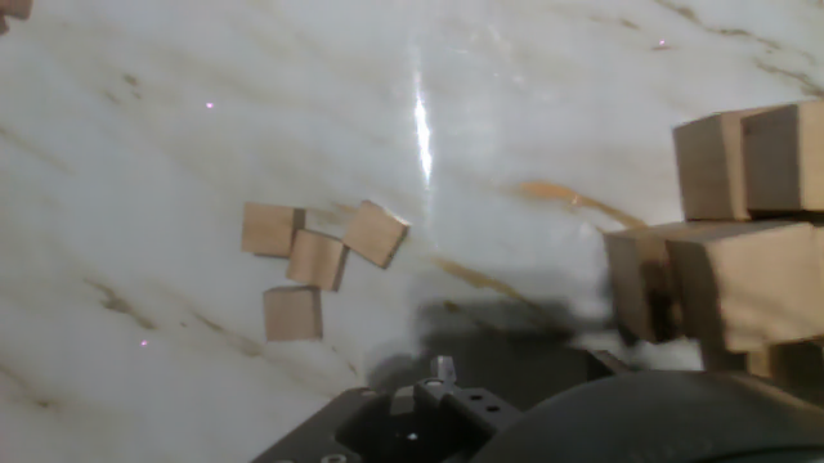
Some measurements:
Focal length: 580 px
Operator: Quick one: is the small tan block at pixel (376,232) under 6.5 centimetres wide?
Robot: Yes.
